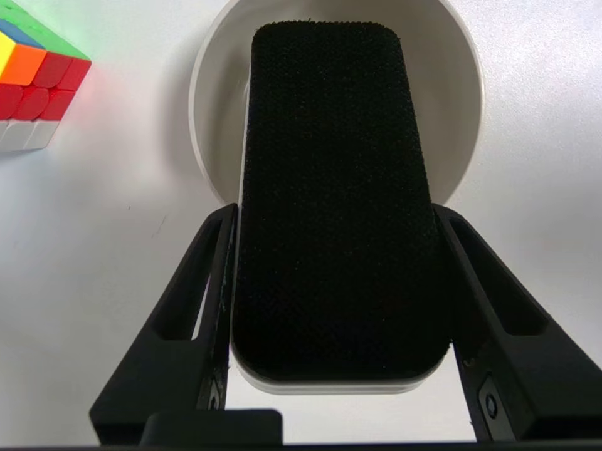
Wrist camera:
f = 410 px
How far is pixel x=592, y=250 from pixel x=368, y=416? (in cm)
16.2 centimeters
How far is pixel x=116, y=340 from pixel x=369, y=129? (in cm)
22.0 centimeters
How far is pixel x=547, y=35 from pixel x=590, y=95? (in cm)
3.7 centimeters
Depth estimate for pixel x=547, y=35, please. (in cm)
19.6 centimeters
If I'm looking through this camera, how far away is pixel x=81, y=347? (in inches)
10.1 inches
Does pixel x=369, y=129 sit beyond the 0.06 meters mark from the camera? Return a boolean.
true
